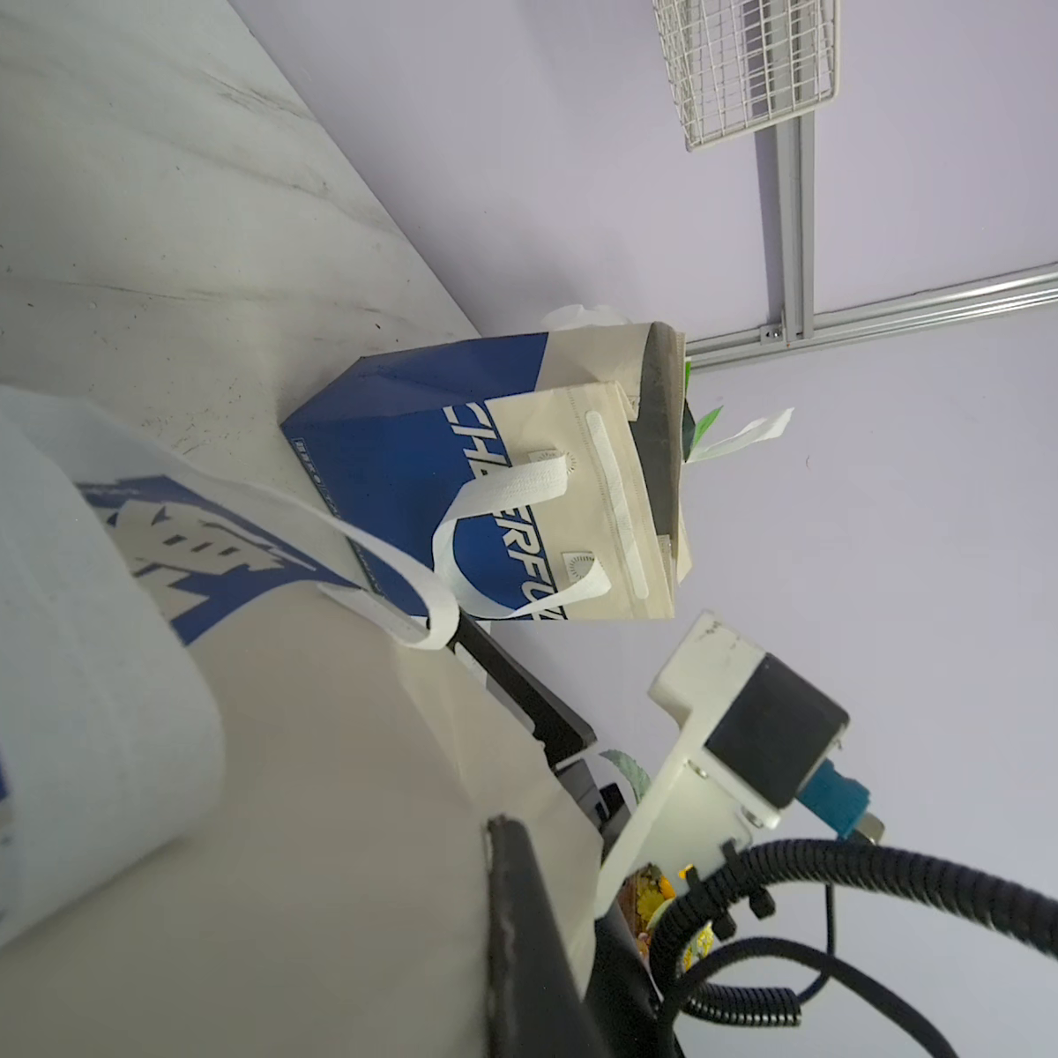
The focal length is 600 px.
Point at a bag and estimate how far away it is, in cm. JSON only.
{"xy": [495, 453], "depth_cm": 39.6}
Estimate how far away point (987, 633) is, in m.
0.604
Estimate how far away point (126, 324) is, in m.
0.361
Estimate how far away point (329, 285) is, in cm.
53.1
